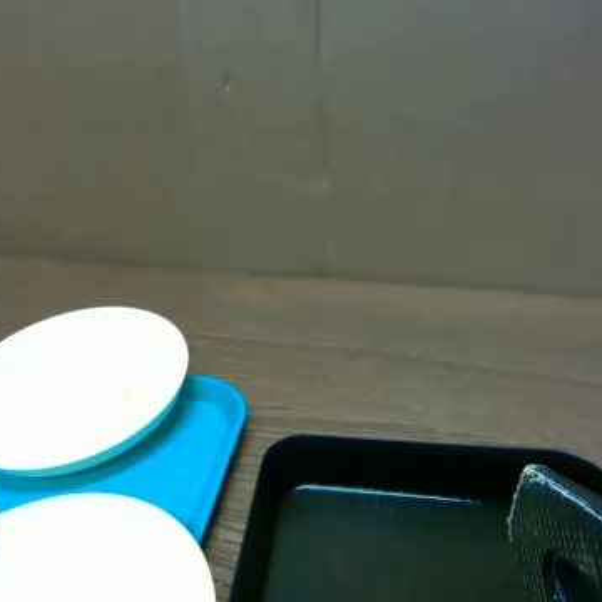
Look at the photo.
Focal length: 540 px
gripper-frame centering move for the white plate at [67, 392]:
15.2 cm to the left; 18.2 cm down.
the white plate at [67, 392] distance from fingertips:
38.1 cm.
